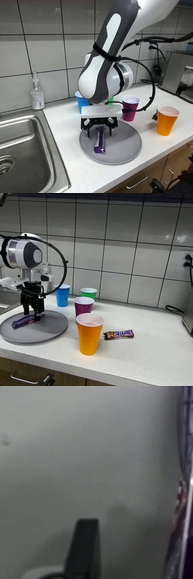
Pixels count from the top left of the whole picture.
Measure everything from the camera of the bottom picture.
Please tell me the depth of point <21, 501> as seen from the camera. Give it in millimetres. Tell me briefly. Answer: Point <21, 501> appears at a camera distance of 181 mm.
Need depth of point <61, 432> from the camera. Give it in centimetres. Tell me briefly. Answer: Point <61, 432> has a depth from the camera of 17.1 cm.
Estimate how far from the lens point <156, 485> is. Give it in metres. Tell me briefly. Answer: The distance from the camera to point <156, 485> is 0.172 m.
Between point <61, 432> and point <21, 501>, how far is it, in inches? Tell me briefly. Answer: In the real scene, point <21, 501> and point <61, 432> are separated by 1.2 in, point to point.
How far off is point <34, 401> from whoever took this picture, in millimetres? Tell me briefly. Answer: Point <34, 401> has a depth from the camera of 169 mm.
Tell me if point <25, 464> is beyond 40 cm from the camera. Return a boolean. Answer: false
